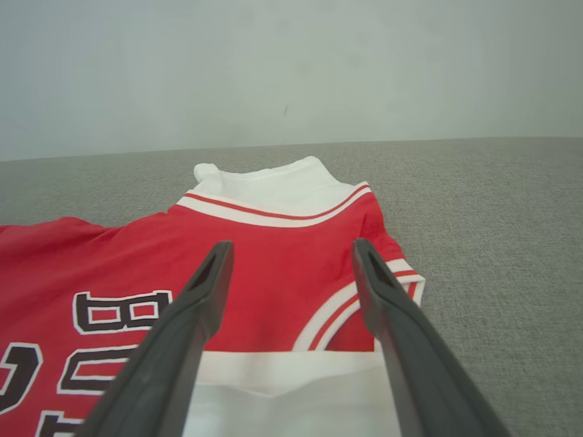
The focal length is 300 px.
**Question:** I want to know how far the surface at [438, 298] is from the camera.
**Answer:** 0.167 meters.

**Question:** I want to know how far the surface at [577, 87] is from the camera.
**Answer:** 0.426 meters.

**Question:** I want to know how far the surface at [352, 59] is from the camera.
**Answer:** 0.455 meters.

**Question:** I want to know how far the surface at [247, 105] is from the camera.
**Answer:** 0.520 meters.

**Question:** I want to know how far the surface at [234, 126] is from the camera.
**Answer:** 0.544 meters.

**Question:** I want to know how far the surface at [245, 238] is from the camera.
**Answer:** 0.207 meters.

